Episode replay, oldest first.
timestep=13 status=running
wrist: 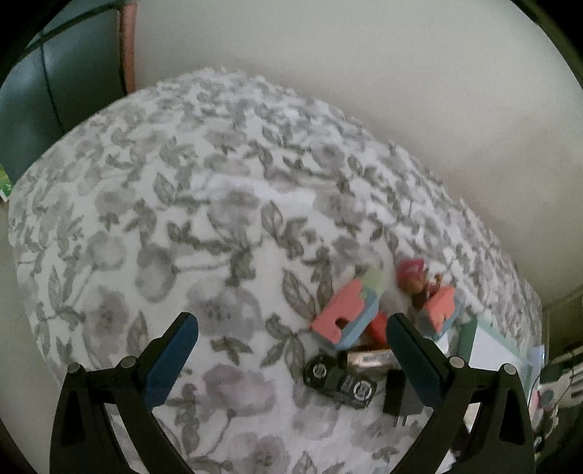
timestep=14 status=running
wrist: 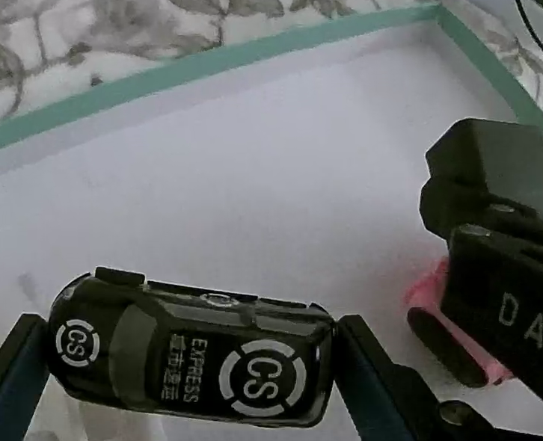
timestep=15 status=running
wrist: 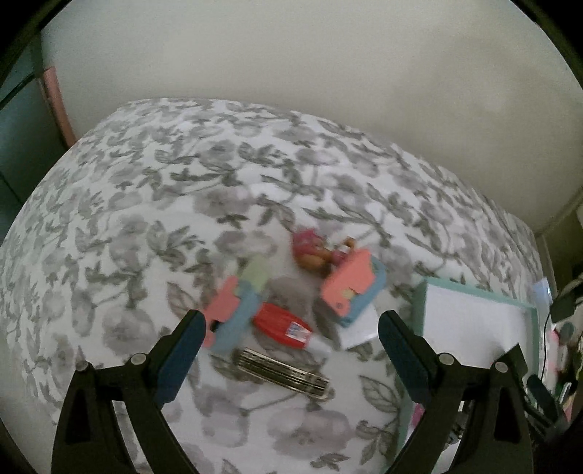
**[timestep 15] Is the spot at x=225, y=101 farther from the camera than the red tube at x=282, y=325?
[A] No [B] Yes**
B

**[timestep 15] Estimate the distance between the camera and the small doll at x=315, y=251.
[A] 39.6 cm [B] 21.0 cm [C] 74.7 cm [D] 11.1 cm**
B

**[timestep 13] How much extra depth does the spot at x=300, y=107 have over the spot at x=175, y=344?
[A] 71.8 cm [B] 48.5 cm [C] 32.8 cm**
C

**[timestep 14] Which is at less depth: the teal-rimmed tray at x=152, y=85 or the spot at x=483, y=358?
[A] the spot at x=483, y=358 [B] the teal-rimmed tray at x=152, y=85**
A

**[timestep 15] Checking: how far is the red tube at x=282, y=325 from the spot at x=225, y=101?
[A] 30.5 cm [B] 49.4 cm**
B

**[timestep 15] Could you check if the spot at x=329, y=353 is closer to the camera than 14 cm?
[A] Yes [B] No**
B

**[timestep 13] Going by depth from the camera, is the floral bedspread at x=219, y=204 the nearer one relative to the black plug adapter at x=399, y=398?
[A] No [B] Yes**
A

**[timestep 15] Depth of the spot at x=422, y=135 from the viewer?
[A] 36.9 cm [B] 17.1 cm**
A

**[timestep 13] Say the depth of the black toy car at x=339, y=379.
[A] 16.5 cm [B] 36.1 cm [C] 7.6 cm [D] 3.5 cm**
A

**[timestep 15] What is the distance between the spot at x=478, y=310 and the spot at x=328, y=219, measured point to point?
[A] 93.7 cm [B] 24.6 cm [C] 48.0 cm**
B

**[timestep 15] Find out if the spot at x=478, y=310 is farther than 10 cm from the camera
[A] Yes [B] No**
A

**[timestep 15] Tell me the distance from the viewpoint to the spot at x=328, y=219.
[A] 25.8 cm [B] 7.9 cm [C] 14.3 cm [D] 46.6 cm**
A

